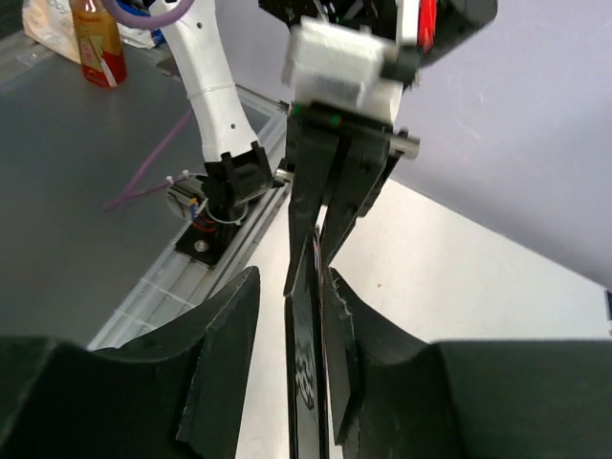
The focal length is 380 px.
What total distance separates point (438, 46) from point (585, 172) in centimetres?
60.1

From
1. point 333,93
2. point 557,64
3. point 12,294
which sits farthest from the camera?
point 557,64

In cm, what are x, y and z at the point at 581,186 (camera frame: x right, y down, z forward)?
(50.5, -8.8, 67.9)

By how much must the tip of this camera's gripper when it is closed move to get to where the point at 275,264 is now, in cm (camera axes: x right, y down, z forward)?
(-4.2, 3.0, 44.5)

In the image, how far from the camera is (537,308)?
689mm

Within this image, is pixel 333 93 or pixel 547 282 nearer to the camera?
pixel 333 93

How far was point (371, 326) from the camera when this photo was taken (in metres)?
0.088

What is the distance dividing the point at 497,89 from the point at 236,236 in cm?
49.7

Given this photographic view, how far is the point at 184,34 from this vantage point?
0.424 m

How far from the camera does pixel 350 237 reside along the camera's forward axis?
66.4cm

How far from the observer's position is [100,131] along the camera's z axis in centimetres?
64.5

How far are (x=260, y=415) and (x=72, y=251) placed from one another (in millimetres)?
343

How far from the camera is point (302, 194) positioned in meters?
0.236

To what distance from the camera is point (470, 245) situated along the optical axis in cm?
73.2

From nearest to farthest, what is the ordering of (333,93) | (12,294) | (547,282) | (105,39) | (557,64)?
(333,93)
(12,294)
(557,64)
(105,39)
(547,282)

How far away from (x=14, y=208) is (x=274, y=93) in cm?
50.8

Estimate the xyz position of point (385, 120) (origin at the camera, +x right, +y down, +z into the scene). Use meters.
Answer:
(0.045, -0.065, 0.211)

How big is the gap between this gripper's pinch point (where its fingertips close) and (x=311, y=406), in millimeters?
66

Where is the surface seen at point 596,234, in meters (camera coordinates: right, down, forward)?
(0.577, -0.001, 0.737)

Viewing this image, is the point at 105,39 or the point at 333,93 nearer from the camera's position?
the point at 333,93

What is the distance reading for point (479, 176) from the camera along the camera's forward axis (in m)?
0.748

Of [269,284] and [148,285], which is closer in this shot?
[148,285]

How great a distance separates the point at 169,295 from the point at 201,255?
75 millimetres

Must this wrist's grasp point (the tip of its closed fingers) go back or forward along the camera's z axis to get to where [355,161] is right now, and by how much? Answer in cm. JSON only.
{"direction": "forward", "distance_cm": 6.4}

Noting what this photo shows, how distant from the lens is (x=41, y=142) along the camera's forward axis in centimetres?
60.1

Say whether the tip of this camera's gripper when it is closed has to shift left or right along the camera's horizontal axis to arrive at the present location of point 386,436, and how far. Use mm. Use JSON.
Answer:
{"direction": "right", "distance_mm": 19}

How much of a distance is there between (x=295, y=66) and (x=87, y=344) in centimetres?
45.3
